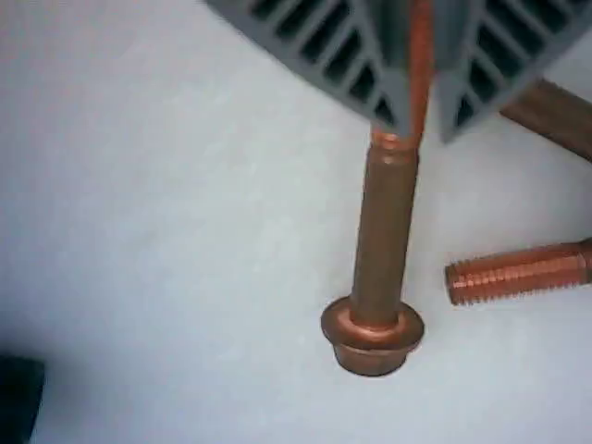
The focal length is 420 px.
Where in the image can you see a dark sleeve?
(14, 399)

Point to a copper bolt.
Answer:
(380, 268)

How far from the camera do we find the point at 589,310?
0.516 ft
